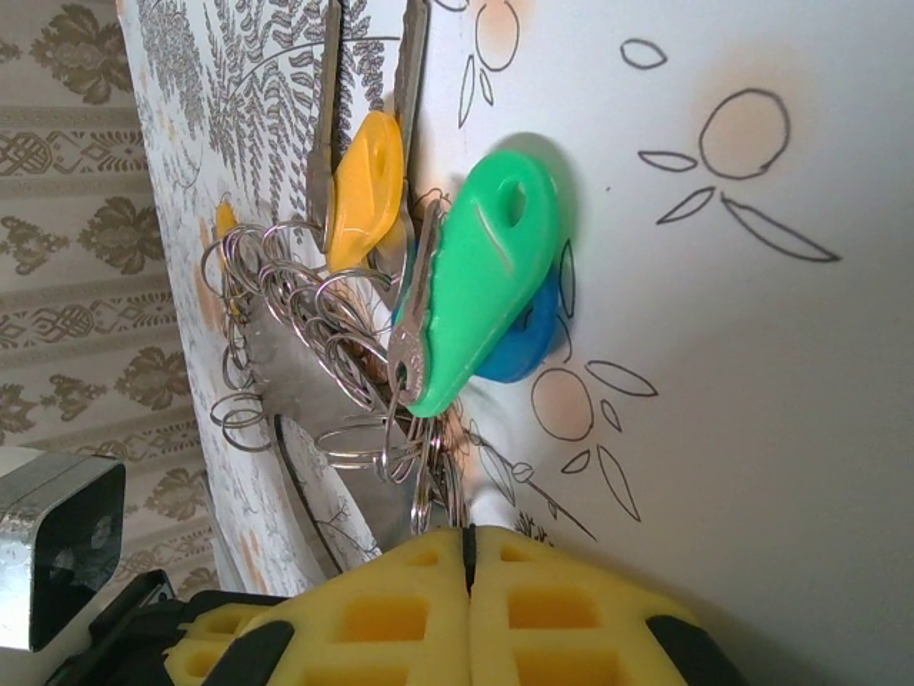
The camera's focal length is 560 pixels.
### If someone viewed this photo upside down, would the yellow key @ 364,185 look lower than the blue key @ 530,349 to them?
yes

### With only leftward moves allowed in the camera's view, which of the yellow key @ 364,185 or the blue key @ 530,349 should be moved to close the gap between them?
the blue key

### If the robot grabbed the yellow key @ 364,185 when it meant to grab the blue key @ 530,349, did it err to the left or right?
left

